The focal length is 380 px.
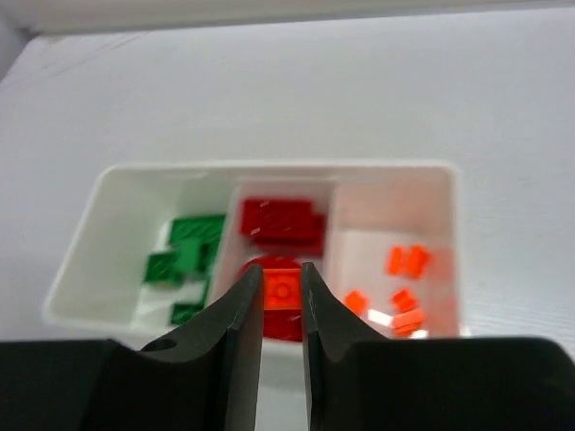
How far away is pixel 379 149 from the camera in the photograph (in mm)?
394

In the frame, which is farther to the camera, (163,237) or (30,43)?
(30,43)

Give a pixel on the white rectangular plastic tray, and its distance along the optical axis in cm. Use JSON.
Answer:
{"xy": [276, 168], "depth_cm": 29.2}

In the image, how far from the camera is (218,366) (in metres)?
0.078

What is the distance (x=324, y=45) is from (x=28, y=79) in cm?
48.0

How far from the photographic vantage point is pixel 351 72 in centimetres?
45.6

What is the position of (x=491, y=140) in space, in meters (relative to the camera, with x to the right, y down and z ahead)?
(0.202, -0.074, 0.369)

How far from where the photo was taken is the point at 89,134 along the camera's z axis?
51.4 centimetres

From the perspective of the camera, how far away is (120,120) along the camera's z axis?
513 mm

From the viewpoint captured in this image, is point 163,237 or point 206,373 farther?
point 163,237

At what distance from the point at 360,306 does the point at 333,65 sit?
0.302 m

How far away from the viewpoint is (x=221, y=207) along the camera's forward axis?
1.151 feet

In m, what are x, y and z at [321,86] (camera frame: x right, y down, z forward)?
(0.040, -0.154, 0.455)

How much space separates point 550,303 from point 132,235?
37.7 centimetres

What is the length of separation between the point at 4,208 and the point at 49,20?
360mm

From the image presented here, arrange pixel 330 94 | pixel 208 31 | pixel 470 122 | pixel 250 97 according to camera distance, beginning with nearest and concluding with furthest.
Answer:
pixel 470 122
pixel 330 94
pixel 250 97
pixel 208 31

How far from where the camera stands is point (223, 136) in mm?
453

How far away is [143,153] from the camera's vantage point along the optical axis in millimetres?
472
